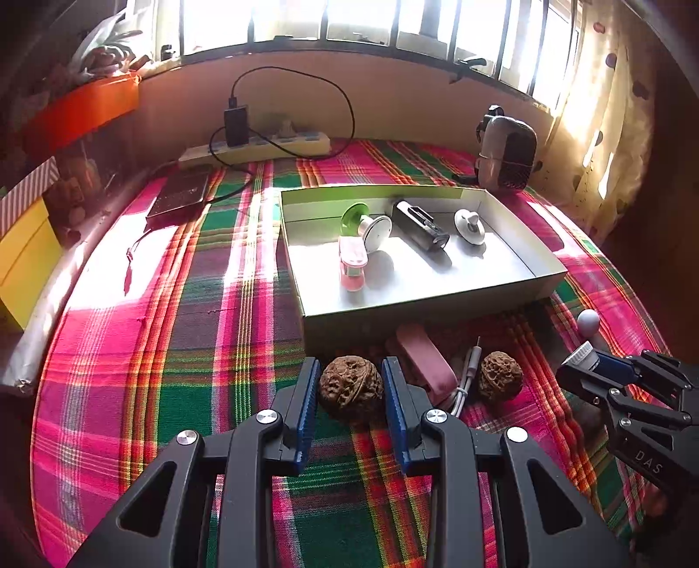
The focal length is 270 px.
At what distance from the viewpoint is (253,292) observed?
18.9 cm

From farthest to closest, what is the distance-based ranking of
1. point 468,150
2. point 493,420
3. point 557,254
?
point 468,150 > point 557,254 > point 493,420

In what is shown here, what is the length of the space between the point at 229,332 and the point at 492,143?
0.415 meters

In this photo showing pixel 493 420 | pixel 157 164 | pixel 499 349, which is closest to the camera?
pixel 493 420

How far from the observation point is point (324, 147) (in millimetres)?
390

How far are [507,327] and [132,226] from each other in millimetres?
406

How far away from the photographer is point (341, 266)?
0.192 metres

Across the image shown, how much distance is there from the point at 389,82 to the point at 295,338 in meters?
0.538

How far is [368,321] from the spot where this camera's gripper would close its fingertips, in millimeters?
30

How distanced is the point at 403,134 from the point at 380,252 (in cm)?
44.2

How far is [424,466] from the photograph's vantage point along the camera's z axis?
0.210ft

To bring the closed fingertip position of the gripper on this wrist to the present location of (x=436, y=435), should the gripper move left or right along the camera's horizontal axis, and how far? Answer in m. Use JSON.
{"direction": "right", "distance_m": 0.026}

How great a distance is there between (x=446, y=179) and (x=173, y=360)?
1.396 feet

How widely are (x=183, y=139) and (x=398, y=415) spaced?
591 millimetres

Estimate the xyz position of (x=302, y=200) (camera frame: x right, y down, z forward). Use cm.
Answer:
(-4.4, -8.9, 23.7)

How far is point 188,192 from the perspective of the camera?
268mm

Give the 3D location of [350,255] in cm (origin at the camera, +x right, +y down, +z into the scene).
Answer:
(0.1, -2.9, 18.5)

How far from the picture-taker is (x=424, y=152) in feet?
1.589

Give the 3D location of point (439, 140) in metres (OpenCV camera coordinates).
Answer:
(0.213, -0.369, 0.536)

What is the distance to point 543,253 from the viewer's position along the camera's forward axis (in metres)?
0.218

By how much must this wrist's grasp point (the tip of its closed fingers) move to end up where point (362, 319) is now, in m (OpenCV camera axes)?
(0.007, -0.022, 0.015)

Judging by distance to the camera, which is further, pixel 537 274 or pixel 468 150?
pixel 468 150

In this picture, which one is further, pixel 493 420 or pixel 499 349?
pixel 499 349

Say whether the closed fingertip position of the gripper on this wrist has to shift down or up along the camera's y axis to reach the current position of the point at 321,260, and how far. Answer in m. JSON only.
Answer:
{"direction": "up", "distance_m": 0.064}

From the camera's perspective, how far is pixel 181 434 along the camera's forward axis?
6.2 cm

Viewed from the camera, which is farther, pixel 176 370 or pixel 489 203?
pixel 489 203

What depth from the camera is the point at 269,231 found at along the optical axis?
24.0cm
